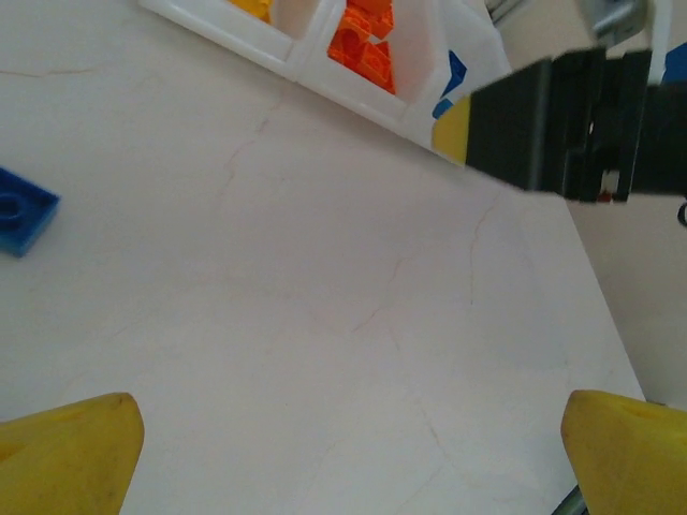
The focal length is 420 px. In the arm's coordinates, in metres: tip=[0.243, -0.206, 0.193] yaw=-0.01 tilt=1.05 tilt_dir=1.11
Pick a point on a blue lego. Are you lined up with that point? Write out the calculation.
Blue lego: pixel (27, 206)
Spot straight below the gripper: (149, 440)
Error right in the picture ≈ -0.083 m
Error up in the picture ≈ 0.105 m
Picture right, in the arm's axes = (cos(yaw), sin(yaw)) = (cos(-0.01), sin(-0.01)) = (1.000, -0.010)
Picture up, in the arm's axes = (-sin(yaw), cos(yaw)) = (0.010, 1.000)
Move = error right · picture right + error up · picture up = -0.083 · (1.000, -0.010) + 0.105 · (0.010, 1.000) = (-0.082, 0.106) m
Goal = tip + move = (0.243, -0.206) + (-0.082, 0.106) = (0.161, -0.100) m
Distance to move = √((-0.082)² + 0.106²) = 0.134 m
Lined up (within 0.02 m)? 0.134 ≥ 0.02, so no
